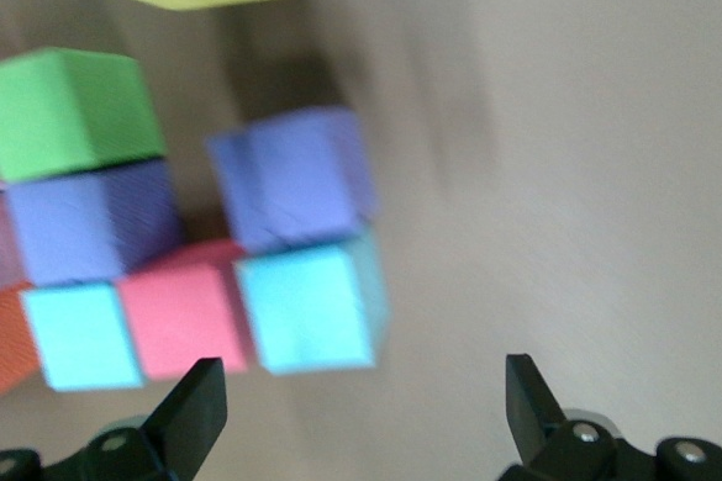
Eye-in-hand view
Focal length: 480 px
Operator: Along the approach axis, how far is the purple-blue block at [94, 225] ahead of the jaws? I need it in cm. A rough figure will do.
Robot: The purple-blue block at [94, 225]: 9 centimeters.
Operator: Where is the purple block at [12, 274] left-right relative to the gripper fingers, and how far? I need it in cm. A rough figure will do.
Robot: From here, 25 centimeters left.
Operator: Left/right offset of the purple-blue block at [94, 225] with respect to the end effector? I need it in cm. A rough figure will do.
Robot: For the purple-blue block at [94, 225]: 15 centimeters left.
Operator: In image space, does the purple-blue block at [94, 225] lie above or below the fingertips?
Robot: The purple-blue block at [94, 225] appears above the fingertips in the photo.
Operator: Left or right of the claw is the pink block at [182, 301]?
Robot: The answer is left.
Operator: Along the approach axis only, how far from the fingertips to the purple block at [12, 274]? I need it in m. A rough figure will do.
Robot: Still 0.15 meters.
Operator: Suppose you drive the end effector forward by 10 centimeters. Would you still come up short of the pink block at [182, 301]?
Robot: No.
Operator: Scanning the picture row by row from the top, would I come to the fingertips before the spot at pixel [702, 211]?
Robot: No.
